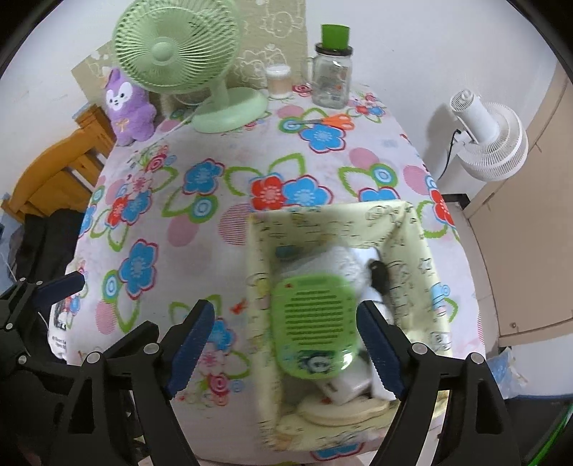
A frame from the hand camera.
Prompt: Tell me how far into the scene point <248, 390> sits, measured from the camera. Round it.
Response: 0.21 metres.

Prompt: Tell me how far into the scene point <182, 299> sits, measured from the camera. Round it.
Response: 0.26 metres.

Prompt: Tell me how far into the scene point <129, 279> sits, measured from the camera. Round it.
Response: 0.28 metres.

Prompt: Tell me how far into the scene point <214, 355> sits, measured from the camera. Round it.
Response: 0.23 metres.

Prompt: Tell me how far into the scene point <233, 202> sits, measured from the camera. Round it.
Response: 0.31 metres.

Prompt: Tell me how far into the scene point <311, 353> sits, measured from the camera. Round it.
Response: 0.17 metres.

